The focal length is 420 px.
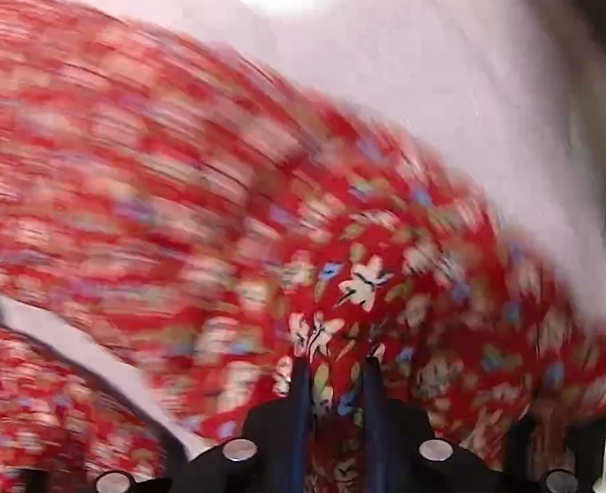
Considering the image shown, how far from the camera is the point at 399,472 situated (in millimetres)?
75

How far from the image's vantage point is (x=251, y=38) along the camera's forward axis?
0.19 meters

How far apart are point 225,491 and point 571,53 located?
23.5 centimetres

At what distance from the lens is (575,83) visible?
0.17 meters

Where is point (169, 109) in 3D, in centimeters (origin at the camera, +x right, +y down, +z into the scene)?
(-6.1, -6.2, 17.6)

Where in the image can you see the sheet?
[437,61]

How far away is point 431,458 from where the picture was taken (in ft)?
0.24

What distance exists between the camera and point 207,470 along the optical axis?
0.07m

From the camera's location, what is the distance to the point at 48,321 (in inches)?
9.11

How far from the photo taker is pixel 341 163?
0.576 feet

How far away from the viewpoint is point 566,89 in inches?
6.63

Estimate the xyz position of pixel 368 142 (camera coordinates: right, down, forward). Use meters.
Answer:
(0.028, -0.046, 0.177)
